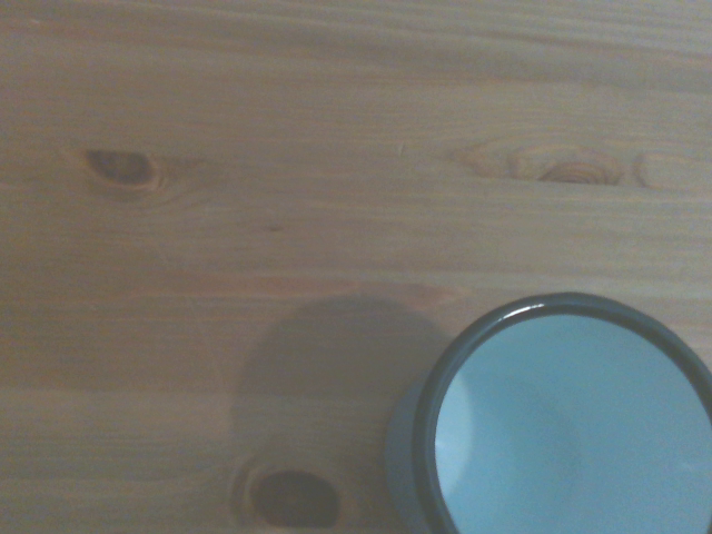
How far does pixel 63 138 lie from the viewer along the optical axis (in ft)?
0.831

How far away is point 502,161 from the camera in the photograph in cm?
27.3

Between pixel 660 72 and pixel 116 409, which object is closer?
pixel 116 409

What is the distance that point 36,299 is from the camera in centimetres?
24.1

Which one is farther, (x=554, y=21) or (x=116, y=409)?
(x=554, y=21)

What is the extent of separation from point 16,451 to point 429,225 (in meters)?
0.167

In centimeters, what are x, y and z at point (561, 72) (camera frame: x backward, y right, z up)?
(-28.5, 8.7, 8.5)

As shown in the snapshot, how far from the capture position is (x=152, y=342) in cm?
24.4

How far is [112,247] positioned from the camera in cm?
24.8

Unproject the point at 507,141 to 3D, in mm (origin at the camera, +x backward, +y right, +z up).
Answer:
(-275, 63, 54)

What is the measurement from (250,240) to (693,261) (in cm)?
17.8

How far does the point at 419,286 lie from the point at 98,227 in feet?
0.399

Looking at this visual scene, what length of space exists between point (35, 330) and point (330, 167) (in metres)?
0.123

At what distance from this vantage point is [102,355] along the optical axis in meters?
0.239

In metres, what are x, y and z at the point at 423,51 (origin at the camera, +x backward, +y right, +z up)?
(-0.279, 0.029, 0.092)

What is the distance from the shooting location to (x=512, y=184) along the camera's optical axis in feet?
0.892

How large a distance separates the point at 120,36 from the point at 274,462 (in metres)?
0.172

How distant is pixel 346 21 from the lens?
0.911 feet

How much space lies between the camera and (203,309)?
0.247 meters

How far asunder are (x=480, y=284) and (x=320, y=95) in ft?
0.322
